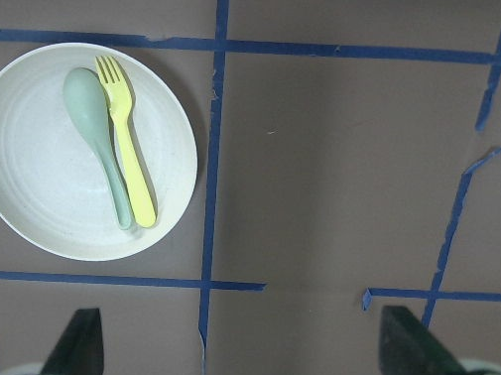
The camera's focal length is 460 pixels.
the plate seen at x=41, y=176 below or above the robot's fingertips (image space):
above
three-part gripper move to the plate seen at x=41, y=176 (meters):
left by 0.17, up by 0.01, forward by 0.28
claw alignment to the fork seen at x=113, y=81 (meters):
left by 0.10, up by 0.09
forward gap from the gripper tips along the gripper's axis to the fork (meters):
0.26
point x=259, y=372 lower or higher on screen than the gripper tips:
lower
